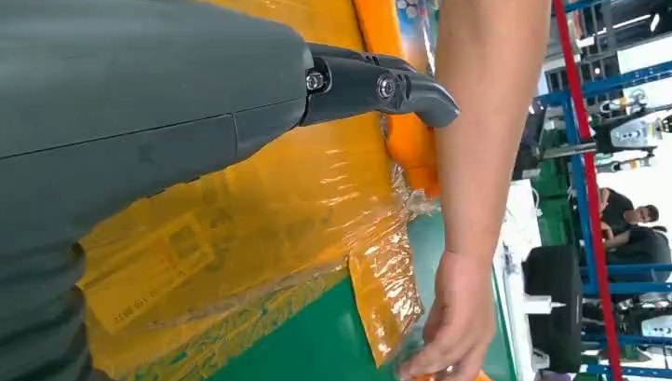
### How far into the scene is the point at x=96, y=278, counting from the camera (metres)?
approx. 0.209 metres

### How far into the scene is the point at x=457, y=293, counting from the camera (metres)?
approx. 0.361 metres

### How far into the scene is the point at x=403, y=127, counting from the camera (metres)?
approx. 0.456 metres

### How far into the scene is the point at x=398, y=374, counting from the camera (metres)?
approx. 0.418 metres

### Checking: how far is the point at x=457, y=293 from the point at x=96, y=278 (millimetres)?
approx. 285 millimetres

